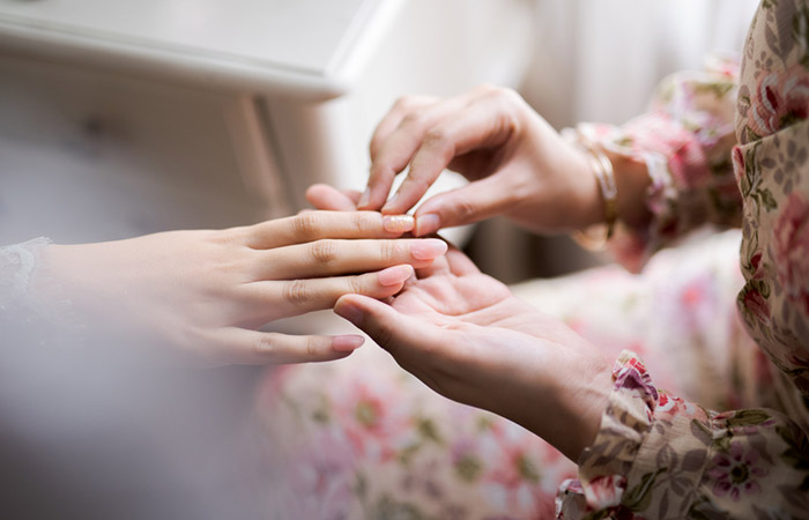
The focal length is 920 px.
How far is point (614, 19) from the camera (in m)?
0.625
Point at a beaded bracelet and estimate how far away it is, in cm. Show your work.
Location: (608, 195)
Edge pixels: (600, 150), (600, 250)
Apparent span = 250 − 150 = 100 px
True span ≈ 5.0 cm
Distance = focal length × true span / apparent span = 920 × 5.0 / 100 = 46.0 cm
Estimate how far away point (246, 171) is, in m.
0.482
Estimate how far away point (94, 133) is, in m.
0.470
